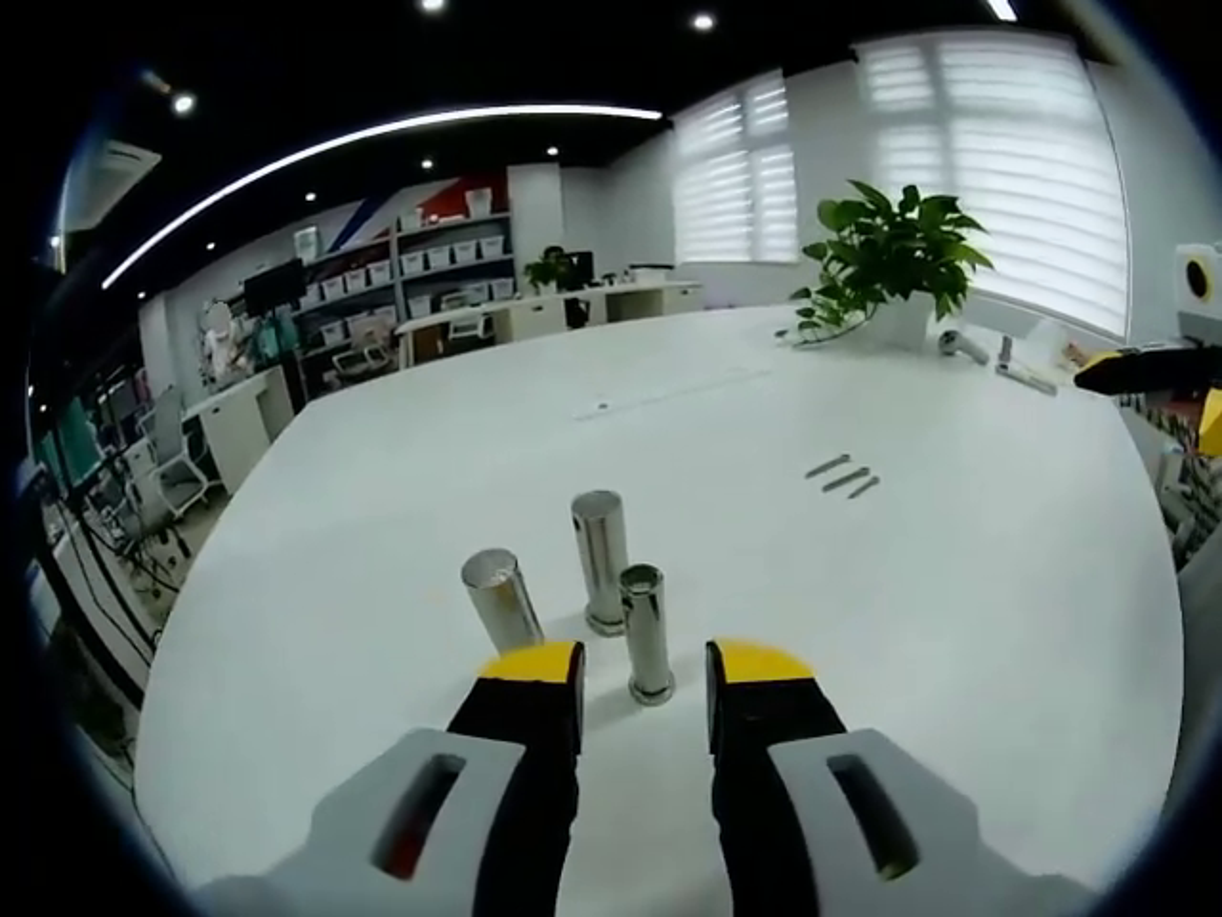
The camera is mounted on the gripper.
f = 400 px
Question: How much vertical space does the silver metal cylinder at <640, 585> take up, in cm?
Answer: ~6.1 cm

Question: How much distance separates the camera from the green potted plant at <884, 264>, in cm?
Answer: ~58.9 cm

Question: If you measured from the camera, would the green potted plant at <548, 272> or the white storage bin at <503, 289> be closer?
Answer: the green potted plant

